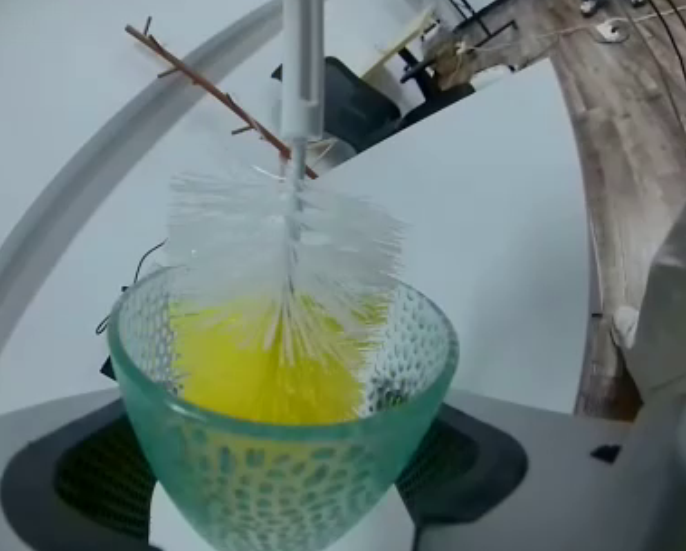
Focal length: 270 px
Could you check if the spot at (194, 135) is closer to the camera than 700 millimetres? No
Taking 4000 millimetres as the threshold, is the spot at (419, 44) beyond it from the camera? No
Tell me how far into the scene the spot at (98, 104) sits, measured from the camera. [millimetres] I'd say 608 millimetres.
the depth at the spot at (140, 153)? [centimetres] 83.1 centimetres, roughly.
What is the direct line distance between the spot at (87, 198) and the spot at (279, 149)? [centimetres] 80.2 centimetres or so.
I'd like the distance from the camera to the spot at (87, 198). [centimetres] The depth is 70.6 centimetres.
